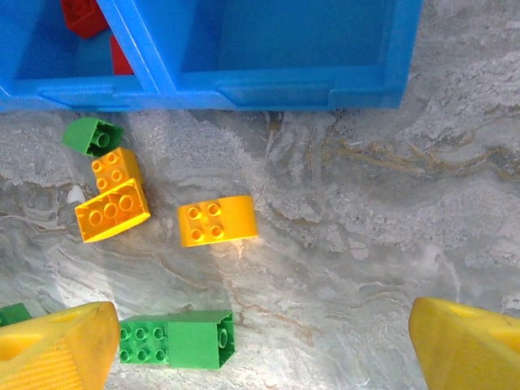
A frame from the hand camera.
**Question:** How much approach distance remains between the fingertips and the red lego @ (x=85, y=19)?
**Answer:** about 24.8 centimeters

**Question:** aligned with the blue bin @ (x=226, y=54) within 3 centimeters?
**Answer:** no

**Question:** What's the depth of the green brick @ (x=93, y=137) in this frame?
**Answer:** about 26.2 centimeters

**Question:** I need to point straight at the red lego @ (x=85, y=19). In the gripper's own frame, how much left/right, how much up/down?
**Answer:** 15.5 centimeters left, then 9.4 centimeters up

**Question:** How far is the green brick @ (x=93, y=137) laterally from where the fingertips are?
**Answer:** 14.0 centimeters left

